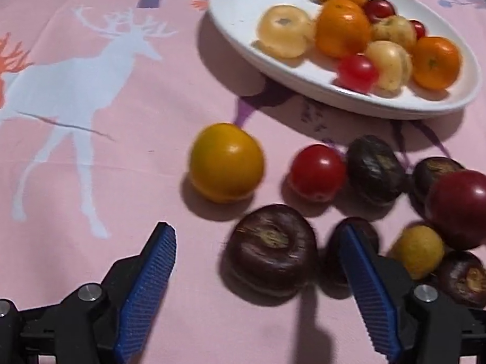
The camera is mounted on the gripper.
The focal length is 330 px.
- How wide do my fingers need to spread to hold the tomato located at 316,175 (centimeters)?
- approximately 2.8 centimetres
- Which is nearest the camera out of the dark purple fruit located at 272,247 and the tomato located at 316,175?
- the dark purple fruit
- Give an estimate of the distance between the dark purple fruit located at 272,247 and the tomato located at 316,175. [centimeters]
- approximately 4.4 centimetres
